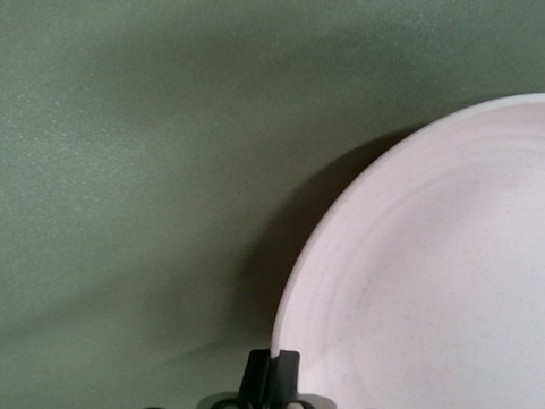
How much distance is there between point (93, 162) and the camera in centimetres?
15.5

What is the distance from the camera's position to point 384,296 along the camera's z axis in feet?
0.588

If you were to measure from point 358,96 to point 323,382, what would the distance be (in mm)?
115

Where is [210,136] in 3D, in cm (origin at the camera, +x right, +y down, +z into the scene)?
(-2.2, -2.4, 15.9)

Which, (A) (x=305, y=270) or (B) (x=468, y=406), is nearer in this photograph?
(A) (x=305, y=270)

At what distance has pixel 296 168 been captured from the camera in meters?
0.166

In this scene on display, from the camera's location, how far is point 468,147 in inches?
6.36

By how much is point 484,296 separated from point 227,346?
11.3cm

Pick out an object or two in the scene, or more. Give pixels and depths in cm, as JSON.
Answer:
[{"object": "pale pink plate", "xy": [478, 291], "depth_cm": 18.5}]

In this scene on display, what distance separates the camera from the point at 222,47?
6.04 inches

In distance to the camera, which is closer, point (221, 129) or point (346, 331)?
point (221, 129)

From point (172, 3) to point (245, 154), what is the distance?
5.4cm

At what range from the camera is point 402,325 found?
18.4 centimetres

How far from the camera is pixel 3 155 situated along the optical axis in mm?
151

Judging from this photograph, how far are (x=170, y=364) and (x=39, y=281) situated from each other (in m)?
0.058

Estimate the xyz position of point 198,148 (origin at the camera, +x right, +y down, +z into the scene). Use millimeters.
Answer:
(-26, -20, 159)

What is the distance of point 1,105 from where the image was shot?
14.8 centimetres

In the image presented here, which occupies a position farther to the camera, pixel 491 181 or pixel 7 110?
pixel 491 181
